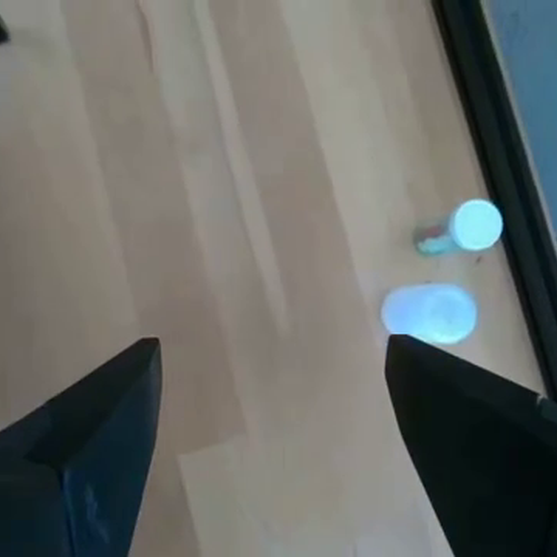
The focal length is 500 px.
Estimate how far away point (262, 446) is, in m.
0.315
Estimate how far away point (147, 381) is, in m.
0.088
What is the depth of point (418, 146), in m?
0.328
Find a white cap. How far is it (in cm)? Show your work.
Position in the image: (475, 218)
Edges: (457, 244), (494, 208)
Size in pixels = sqrt((494 - 457)**2 + (244 - 208)**2) = 52 px
True size ~ 2.7 cm
Depth = focal length * true size / size in pixels = 500 * 2.7 / 52 = 26.0 cm
